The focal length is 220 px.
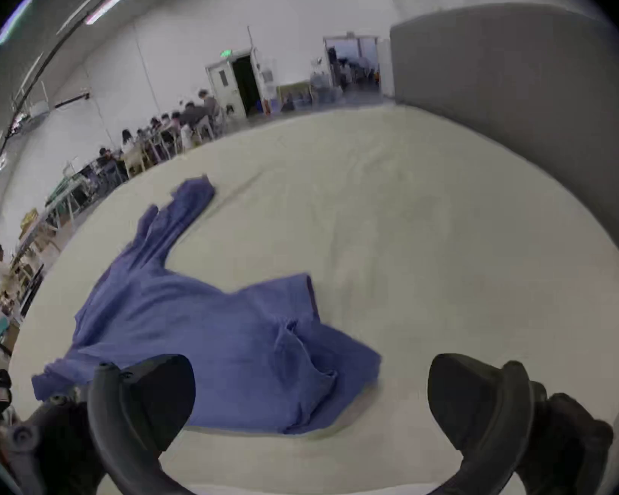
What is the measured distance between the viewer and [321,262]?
9.68 inches

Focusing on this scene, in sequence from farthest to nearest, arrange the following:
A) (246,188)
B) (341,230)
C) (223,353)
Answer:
(246,188)
(341,230)
(223,353)

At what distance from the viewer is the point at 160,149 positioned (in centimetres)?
423.0

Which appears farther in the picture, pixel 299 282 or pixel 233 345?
pixel 299 282

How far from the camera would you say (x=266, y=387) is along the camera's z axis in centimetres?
14.8

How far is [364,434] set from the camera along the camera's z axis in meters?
0.114

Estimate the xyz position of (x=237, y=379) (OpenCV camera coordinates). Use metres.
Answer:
(-0.062, 0.112, 0.154)

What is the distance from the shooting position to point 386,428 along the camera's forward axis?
0.374ft

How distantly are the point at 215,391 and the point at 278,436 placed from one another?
67 millimetres

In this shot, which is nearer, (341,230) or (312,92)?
(341,230)

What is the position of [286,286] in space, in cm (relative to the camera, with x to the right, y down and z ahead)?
(-2.3, 3.9, 21.1)

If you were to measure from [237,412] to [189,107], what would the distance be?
5.192m

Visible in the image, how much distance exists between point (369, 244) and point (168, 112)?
8113 mm

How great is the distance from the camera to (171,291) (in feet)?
0.795

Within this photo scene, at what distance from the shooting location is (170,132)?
396.1 cm

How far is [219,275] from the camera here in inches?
10.30

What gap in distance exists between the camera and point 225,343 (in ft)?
0.595

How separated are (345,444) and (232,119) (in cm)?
745.9

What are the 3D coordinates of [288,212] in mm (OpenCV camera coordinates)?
(-33, -55, 333)

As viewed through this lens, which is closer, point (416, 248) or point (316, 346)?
point (316, 346)

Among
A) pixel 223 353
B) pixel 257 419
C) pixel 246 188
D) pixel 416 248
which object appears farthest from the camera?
pixel 246 188

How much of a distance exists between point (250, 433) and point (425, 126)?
882 millimetres

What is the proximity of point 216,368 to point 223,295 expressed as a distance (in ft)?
0.287
